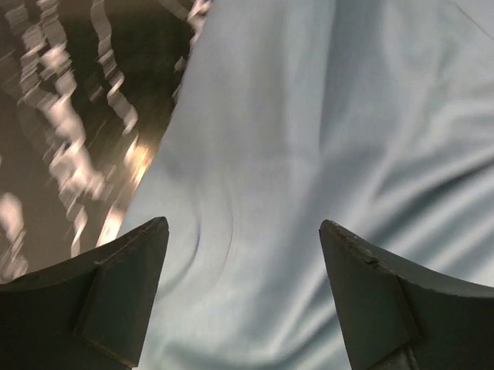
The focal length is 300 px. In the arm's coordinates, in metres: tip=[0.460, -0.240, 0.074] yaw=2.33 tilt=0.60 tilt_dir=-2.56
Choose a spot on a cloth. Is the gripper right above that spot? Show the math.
Cloth: pixel (342, 111)
Going straight down, the gripper lands at: (234, 192)
Offset right in the image ~ 0.069 m
Offset up in the image ~ 0.054 m
Image right, in the arm's axes = (cos(yaw), sin(yaw)) = (cos(2.33), sin(2.33)) = (-0.688, 0.725)
Image up, in the arm's axes = (-sin(yaw), cos(yaw)) = (-0.725, -0.688)
Move = offset right * image right + offset up * image up = 0.069 * (-0.688, 0.725) + 0.054 * (-0.725, -0.688) = (-0.087, 0.013) m
New position = tip + move = (0.460, -0.240) + (-0.087, 0.013) = (0.373, -0.227) m
Distance to move = sqrt((-0.087)**2 + 0.013**2) = 0.088 m
Lined up (within 0.02 m)? 0.088 >= 0.02, so no
